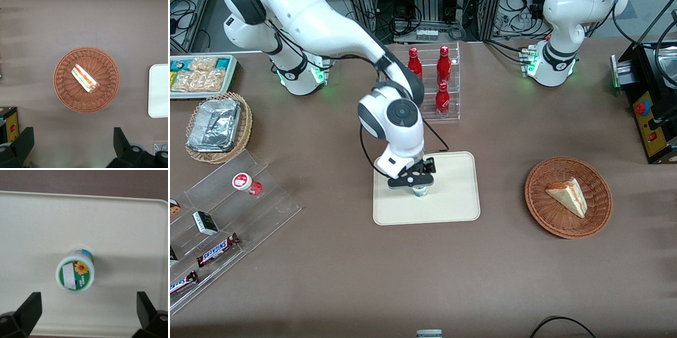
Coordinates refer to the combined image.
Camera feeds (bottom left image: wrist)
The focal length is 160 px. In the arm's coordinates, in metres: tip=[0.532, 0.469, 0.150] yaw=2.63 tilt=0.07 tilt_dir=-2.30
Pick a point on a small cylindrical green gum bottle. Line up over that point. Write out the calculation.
Small cylindrical green gum bottle: pixel (75, 272)
Going straight down, the gripper lands at: (92, 272)
Gap right in the image: about -0.023 m
Gap up in the image: about 0.001 m
Image right, in the arm's axes = (cos(yaw), sin(yaw)) = (cos(2.63), sin(2.63)) = (-0.872, 0.490)
Image up, in the arm's axes = (-sin(yaw), cos(yaw)) = (-0.490, -0.872)
Move = gap right * image right + gap up * image up = -0.023 * (-0.872, 0.490) + 0.001 * (-0.490, -0.872) = (0.020, -0.012) m
Goal = tip + move = (0.532, 0.469) + (0.020, -0.012) = (0.552, 0.457) m
Distance to move = sqrt(0.020^2 + (-0.012)^2) = 0.023 m
Lined up to begin with (within 0.02 m)? 0.023 >= 0.02, so no
